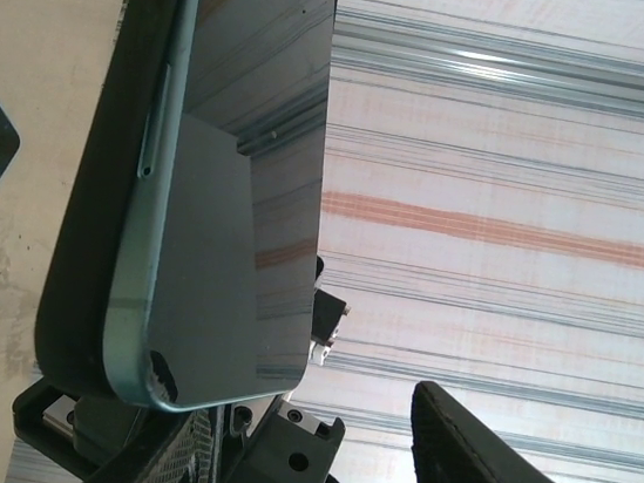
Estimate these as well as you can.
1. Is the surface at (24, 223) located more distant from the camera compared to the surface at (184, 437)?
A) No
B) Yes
B)
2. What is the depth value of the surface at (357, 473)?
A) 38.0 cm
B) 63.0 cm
B)
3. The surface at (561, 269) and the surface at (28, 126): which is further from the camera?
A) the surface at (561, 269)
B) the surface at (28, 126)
A)
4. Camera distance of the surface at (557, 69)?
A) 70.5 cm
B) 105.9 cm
A)
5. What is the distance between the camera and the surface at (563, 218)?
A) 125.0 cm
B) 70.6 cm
B)
